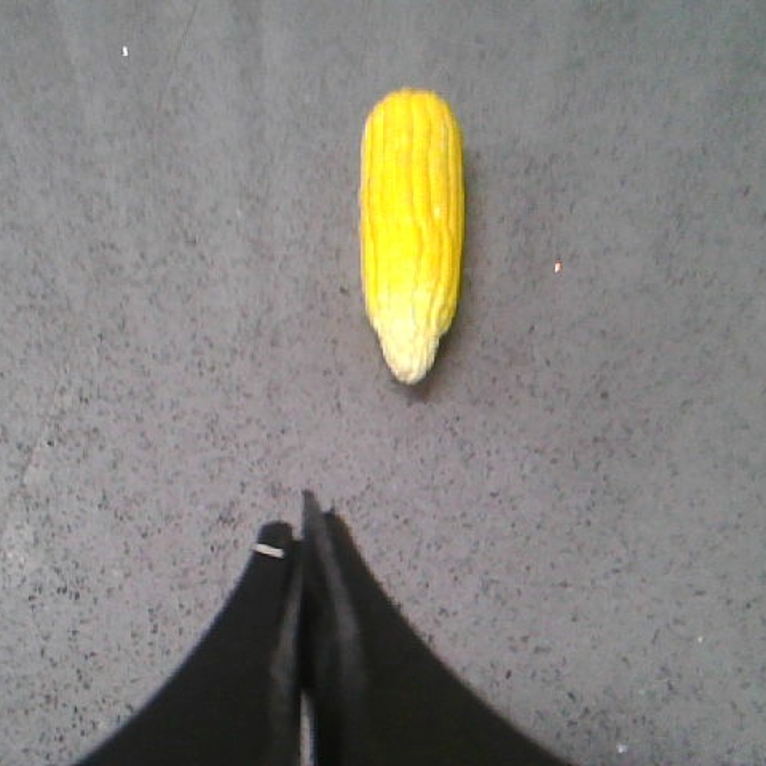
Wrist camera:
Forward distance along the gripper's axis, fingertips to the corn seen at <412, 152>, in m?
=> 0.294 m
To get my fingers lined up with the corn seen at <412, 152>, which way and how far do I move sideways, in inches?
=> right by 2.1 in
